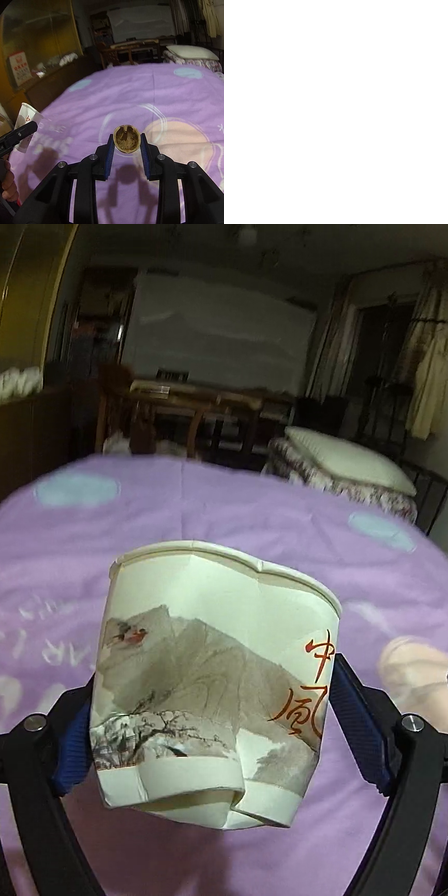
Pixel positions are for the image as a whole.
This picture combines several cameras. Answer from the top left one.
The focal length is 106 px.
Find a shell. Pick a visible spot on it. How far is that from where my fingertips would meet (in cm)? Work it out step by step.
Where the fingertips would meet: at (128, 139), depth ≈ 12.9 cm
Shell: at (127, 141), depth ≈ 12.0 cm
Ahead = object depth - fingertip depth = 12.0 - 12.9 = -0.9 cm
Right of the fingertips ≈ -0.2 cm
Down from the fingertips ≈ -0.1 cm
Total distance = √(ahead² + right² + down²) = √((-0.9)² + (-0.2)² + (-0.1)²) = 0.9 cm
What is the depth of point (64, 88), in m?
0.677
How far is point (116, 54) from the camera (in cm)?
108.1
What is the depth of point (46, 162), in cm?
18.4
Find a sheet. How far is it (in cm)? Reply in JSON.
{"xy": [162, 93], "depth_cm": 32.5}
